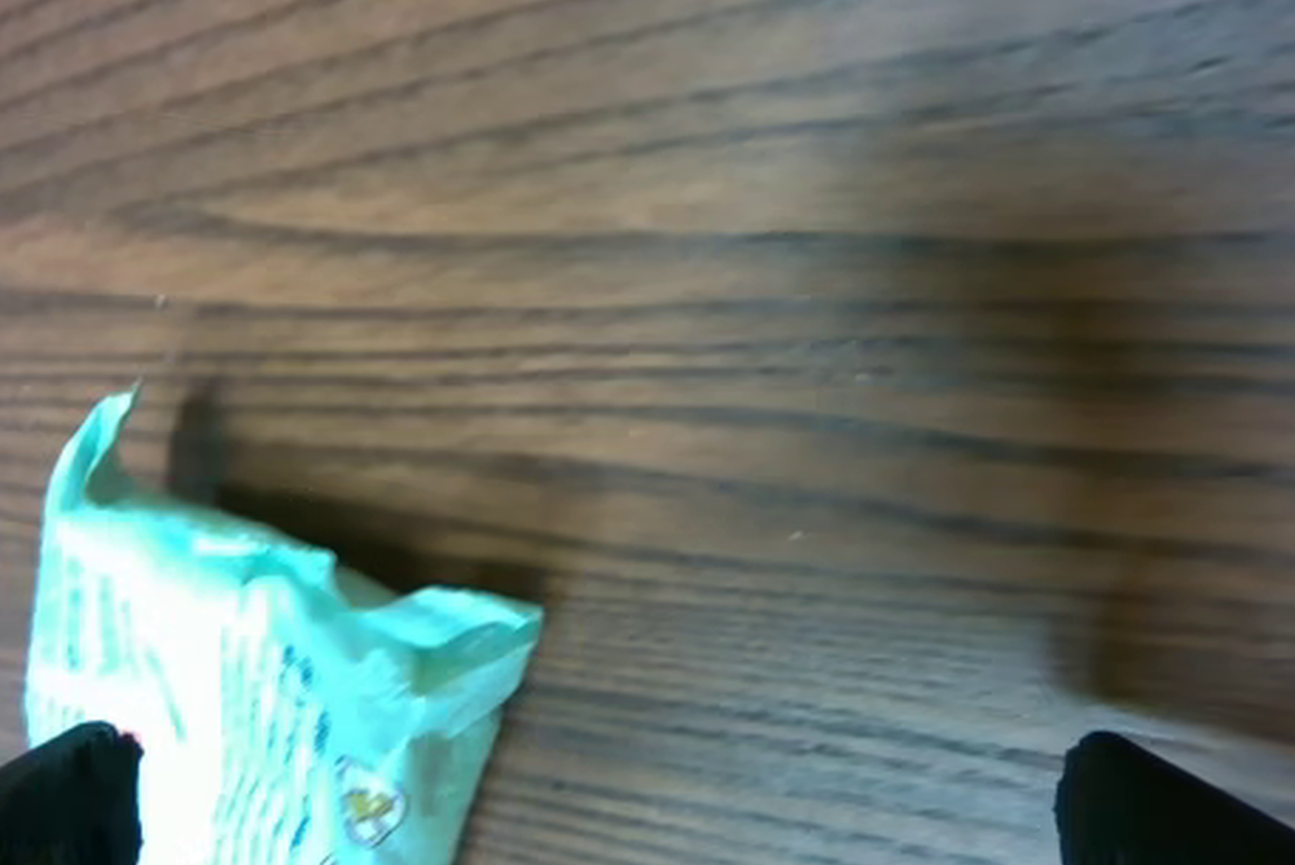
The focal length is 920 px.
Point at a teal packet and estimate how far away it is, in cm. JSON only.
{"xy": [304, 687], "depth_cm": 11.7}
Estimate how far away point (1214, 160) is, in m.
0.092
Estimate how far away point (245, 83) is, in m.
0.133
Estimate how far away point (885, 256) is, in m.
0.105
